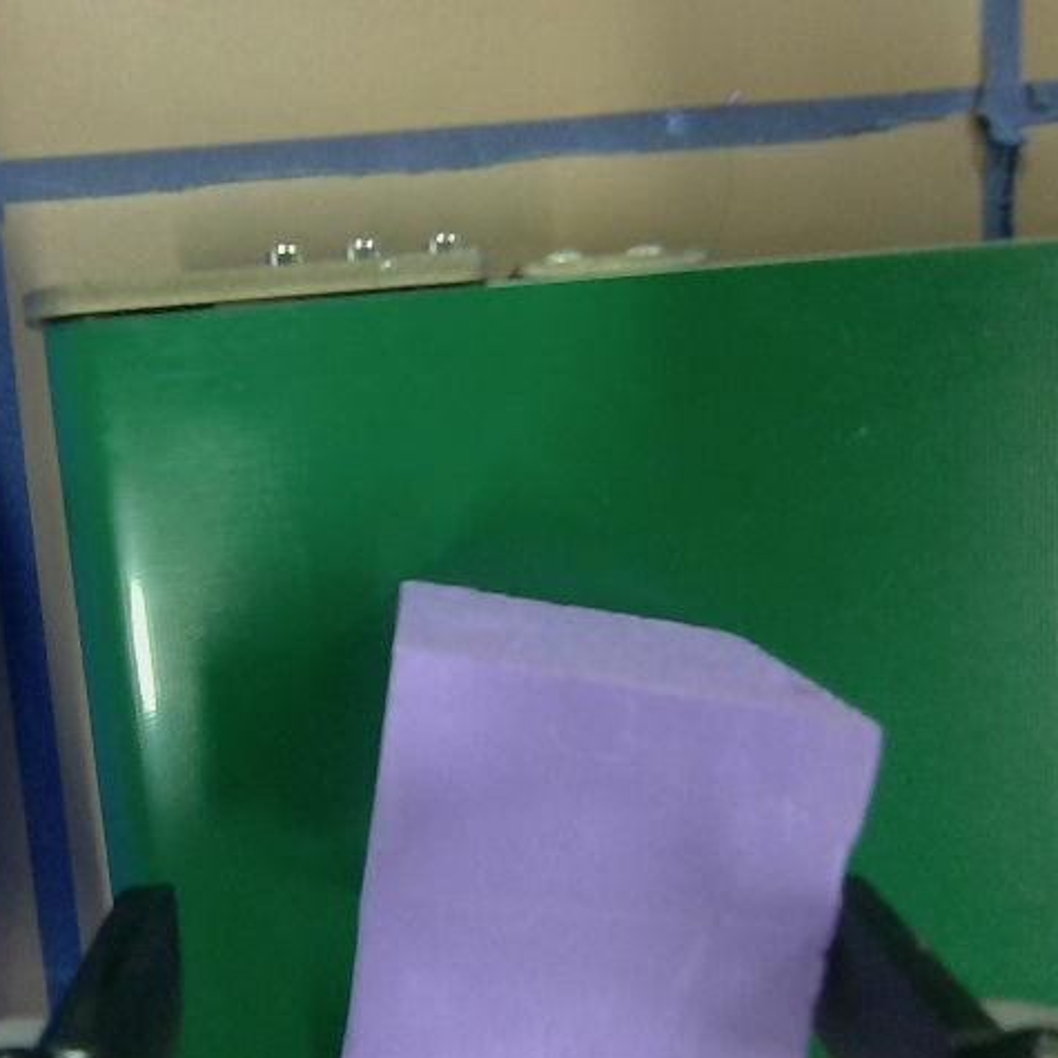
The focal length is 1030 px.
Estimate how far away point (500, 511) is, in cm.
18.2
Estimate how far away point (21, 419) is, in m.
0.248
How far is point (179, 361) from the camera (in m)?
0.179
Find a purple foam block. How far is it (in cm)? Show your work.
Location: (618, 802)
Opposite edges: (372, 824), (838, 884)
Apparent span = sqrt((838 - 372)**2 + (884 - 824)**2) = 470 px
Real span ~ 6.0 cm
Depth = focal length * real span / apparent span = 1030 * 6.0 / 470 = 13.1 cm
